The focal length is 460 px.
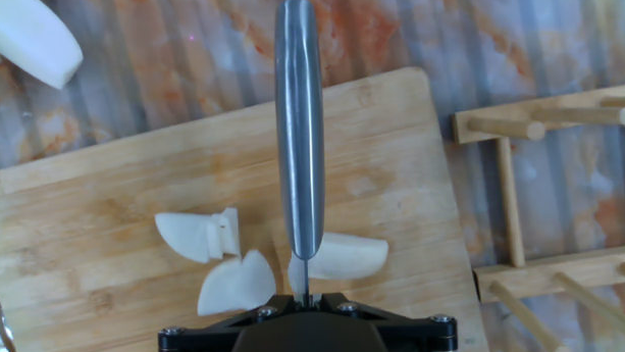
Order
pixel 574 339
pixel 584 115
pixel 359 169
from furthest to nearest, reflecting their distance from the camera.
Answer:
1. pixel 574 339
2. pixel 359 169
3. pixel 584 115

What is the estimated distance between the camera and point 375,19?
1.048 ft

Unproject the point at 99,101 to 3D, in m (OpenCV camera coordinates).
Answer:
(-0.153, -0.053, 0.332)

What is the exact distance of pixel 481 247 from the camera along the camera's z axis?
0.33m

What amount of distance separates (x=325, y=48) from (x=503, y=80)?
4.91 inches

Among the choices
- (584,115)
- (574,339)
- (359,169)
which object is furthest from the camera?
(574,339)

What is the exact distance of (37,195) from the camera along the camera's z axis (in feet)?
1.06

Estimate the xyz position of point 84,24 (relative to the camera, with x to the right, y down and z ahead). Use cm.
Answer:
(-16.1, -10.7, 32.7)

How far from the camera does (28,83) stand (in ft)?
1.09

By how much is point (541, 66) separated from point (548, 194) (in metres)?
0.09

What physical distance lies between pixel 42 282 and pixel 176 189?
12.0cm

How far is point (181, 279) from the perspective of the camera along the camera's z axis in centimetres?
32.6

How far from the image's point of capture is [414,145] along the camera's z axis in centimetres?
31.1

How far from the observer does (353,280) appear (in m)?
0.32

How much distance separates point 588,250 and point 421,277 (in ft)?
0.41

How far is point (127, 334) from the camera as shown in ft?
1.09

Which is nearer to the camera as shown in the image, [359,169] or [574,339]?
[359,169]

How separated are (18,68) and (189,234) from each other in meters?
0.17

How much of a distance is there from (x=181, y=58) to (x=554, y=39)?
258 mm

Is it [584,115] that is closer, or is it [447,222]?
[584,115]

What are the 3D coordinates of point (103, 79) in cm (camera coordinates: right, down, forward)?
(-14.9, -6.9, 33.1)

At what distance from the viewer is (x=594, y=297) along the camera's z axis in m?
0.27
